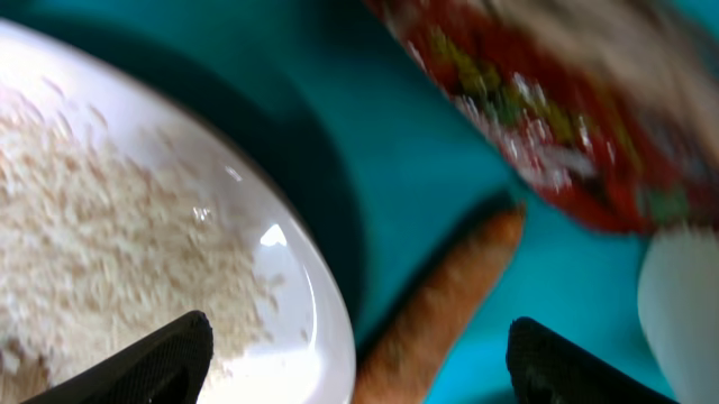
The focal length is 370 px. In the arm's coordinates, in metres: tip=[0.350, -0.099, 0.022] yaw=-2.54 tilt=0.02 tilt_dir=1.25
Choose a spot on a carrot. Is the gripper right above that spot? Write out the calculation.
Carrot: pixel (398, 372)
Where the gripper would land: (358, 272)
Gap right in the picture ≈ 0.013 m
Gap up in the picture ≈ -0.026 m
Picture right, in the arm's axes = (cos(yaw), sin(yaw)) = (cos(-2.54), sin(-2.54)) = (-0.824, -0.566)
Picture up, in the arm's axes = (-sin(yaw), cos(yaw)) = (0.566, -0.824)
Move = gap right × picture right + gap up × picture up = 0.013 × (-0.824, -0.566) + (-0.026) × (0.566, -0.824) = (-0.025, 0.014) m
Goal = tip + move = (0.350, -0.099) + (-0.025, 0.014) = (0.325, -0.085) m
Distance to move = √((-0.025)² + 0.014²) = 0.029 m
Lined up (within 0.02 m)? 0.029 ≥ 0.02, so no
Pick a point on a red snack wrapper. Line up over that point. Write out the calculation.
Red snack wrapper: pixel (608, 156)
Where the gripper would land: (358, 272)
Gap right in the picture ≈ 0.051 m
Gap up in the picture ≈ 0.049 m
Picture right, in the arm's axes = (cos(yaw), sin(yaw)) = (cos(-2.54), sin(-2.54)) = (-0.824, -0.566)
Picture up, in the arm's axes = (-sin(yaw), cos(yaw)) = (0.566, -0.824)
Move = gap right × picture right + gap up × picture up = 0.051 × (-0.824, -0.566) + 0.049 × (0.566, -0.824) = (-0.014, -0.069) m
Goal = tip + move = (0.350, -0.099) + (-0.014, -0.069) = (0.336, -0.168) m
Distance to move = √((-0.014)² + (-0.069)²) = 0.070 m
Lined up to begin with (within 0.02 m)? 0.070 ≥ 0.02, so no
